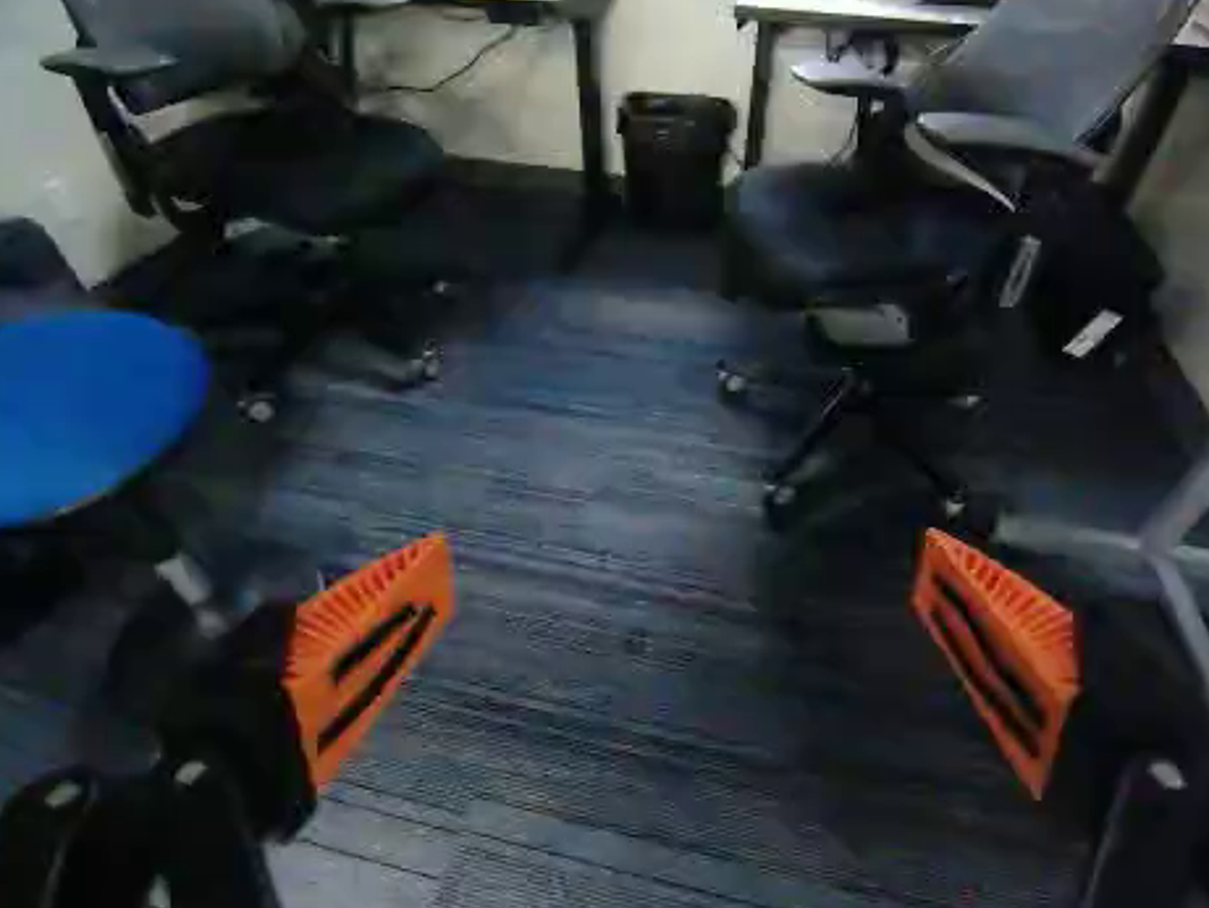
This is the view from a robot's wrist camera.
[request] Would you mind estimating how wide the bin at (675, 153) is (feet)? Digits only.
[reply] 1.1
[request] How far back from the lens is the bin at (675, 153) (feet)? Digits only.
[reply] 6.7
